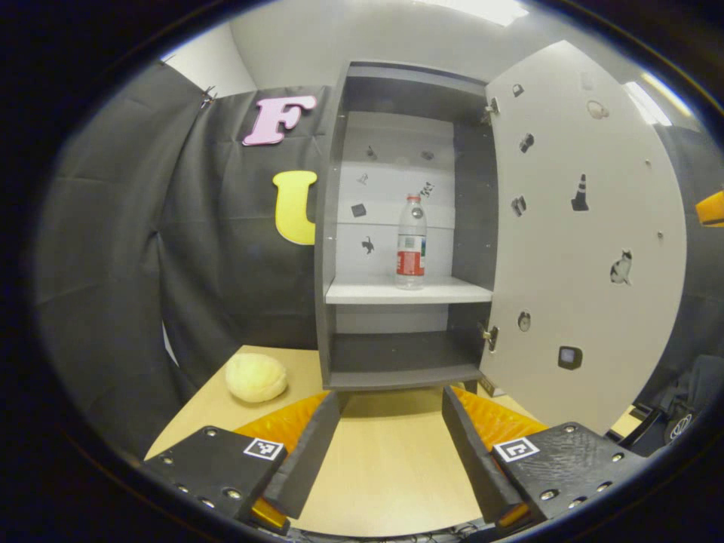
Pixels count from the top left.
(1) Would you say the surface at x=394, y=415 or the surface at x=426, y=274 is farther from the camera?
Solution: the surface at x=426, y=274
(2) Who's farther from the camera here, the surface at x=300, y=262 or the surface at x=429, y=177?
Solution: the surface at x=300, y=262
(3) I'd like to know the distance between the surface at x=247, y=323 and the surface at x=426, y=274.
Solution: 0.704 m
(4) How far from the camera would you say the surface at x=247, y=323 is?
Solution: 0.856 m
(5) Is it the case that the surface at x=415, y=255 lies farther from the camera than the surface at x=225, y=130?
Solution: no
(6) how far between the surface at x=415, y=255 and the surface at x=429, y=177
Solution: 0.381 m
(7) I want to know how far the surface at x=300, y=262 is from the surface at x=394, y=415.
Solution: 0.631 m
